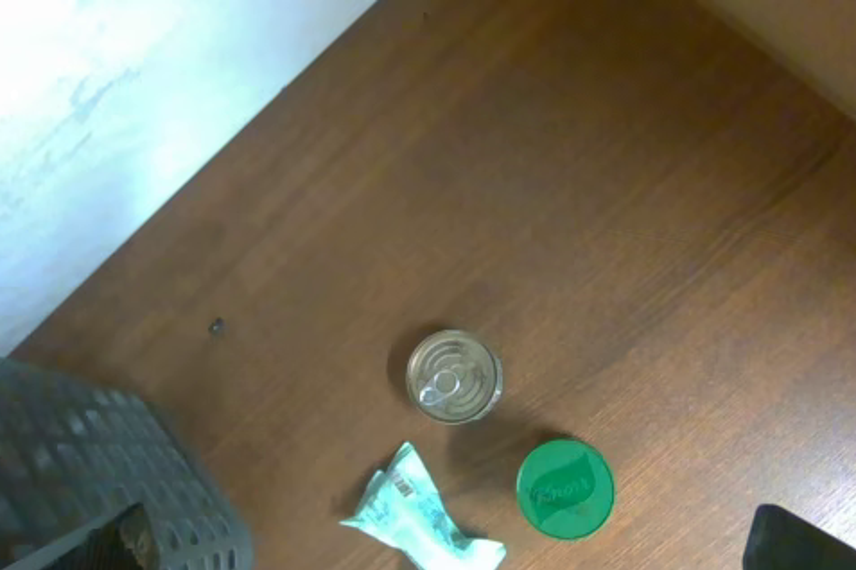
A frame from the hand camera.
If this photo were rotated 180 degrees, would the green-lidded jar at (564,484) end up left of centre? yes
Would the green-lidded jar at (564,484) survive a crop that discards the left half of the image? yes
